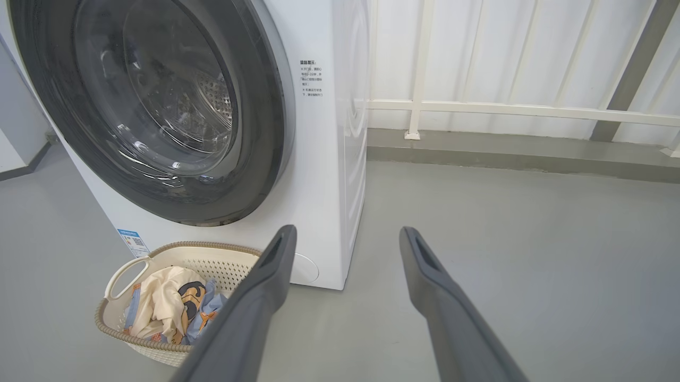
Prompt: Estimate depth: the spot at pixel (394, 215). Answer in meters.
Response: 0.843 m.

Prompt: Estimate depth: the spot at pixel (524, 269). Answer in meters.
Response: 0.642 m.

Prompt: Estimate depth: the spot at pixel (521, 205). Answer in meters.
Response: 0.864 m.

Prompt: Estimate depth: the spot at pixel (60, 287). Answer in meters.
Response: 0.640 m.

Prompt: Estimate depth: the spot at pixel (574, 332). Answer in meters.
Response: 0.500 m.

